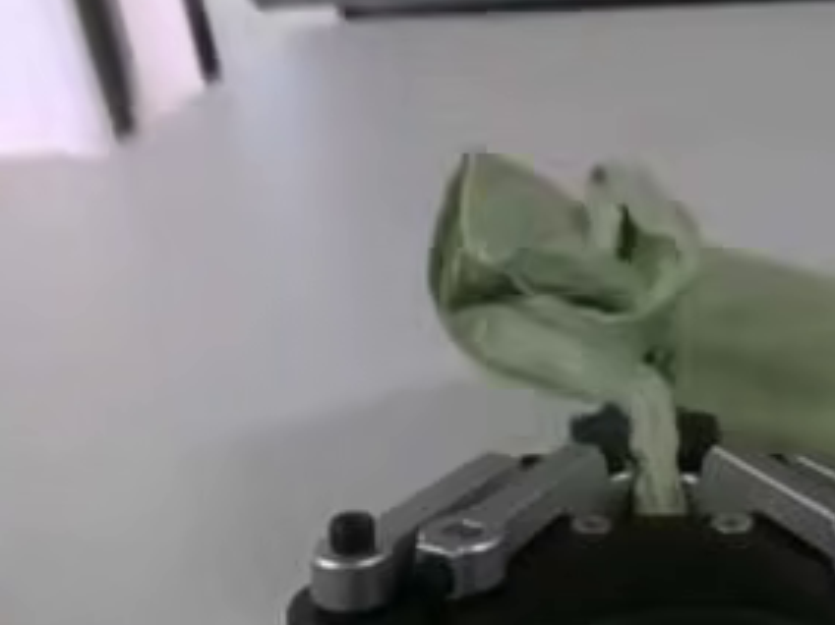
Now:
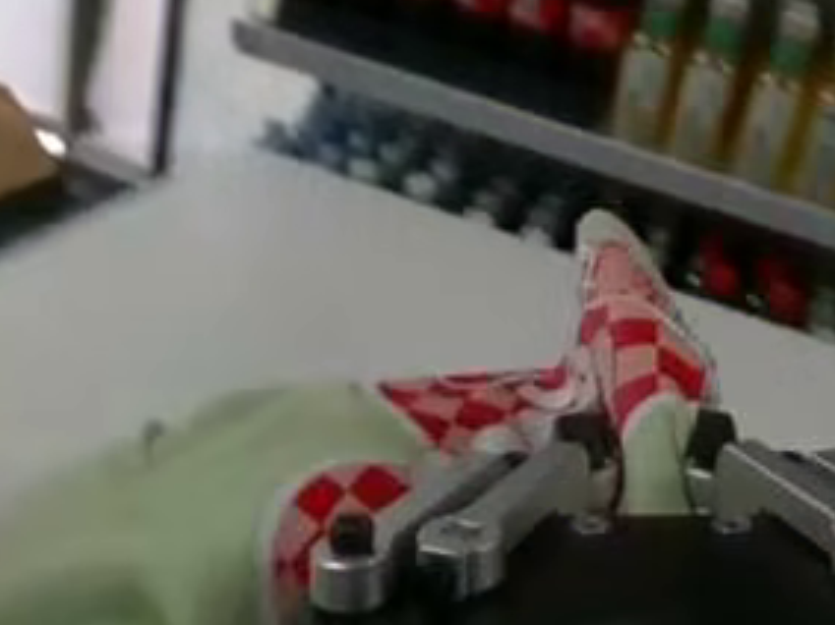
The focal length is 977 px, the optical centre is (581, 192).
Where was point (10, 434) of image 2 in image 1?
[209, 238]
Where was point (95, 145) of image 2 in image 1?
hidden
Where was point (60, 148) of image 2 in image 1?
hidden
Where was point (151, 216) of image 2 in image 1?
[248, 89]
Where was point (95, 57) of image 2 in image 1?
[132, 95]
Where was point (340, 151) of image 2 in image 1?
hidden
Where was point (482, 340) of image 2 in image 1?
[577, 81]
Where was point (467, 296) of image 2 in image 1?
[549, 59]
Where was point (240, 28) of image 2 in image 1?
out of view
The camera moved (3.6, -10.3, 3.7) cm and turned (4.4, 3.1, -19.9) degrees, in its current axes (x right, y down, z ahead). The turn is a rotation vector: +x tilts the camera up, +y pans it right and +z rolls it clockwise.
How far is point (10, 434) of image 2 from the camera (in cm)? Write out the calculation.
Match in image 1: (209, 238)
Lens distortion: small
Corrected for the turn = (209, 238) rotated by (-4.4, -3.1, 19.9) degrees = (141, 172)
Parallax in y = 172 - 434 = -262 px
Pixels from centre = 172 - 192 = -20 px
Depth = (focal length * move down - pixels from centre * move ahead) / parallax = (977 * (-10.3) - (-20) * 3.7) / (-262) = (-10063.1 - (-74)) / (-262) = -9989.1 / (-262) = 38.1 cm
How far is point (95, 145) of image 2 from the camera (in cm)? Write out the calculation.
Match in image 1: hidden, so can't triangulate
Depth by eye ~ 204.2 cm
